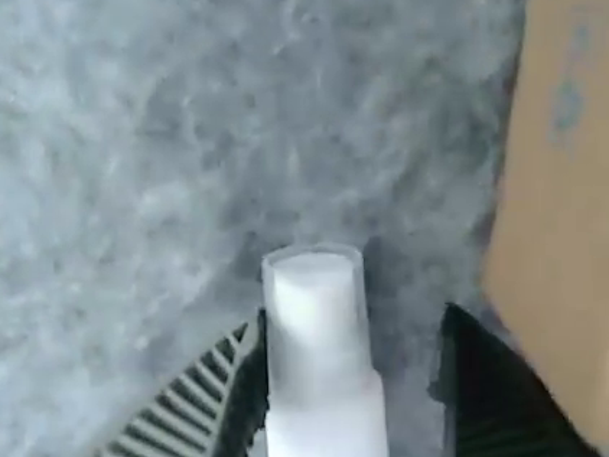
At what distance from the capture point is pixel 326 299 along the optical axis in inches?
4.38

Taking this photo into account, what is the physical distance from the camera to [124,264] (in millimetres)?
123

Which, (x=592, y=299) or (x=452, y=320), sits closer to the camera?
(x=592, y=299)

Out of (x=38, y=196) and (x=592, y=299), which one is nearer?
(x=592, y=299)

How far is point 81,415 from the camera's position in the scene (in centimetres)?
13.3

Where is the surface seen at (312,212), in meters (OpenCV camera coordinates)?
(0.001, -0.003, 0.118)

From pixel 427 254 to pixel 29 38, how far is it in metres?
0.08

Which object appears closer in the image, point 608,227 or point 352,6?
point 608,227

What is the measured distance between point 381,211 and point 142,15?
5.2 centimetres

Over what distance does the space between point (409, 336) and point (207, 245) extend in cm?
4.2

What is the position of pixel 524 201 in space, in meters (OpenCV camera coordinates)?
(0.035, -0.004, 0.101)

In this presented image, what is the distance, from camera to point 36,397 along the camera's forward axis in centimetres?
13.2

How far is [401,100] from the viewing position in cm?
11.2

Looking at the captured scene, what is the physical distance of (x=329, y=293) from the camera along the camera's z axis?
0.364 ft

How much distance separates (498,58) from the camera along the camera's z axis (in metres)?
0.11

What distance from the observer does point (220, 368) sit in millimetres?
110

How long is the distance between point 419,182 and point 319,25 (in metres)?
0.03

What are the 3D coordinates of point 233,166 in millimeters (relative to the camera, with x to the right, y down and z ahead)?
(-13, -11, 116)

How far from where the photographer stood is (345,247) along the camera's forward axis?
120mm

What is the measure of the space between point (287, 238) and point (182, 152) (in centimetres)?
2.4
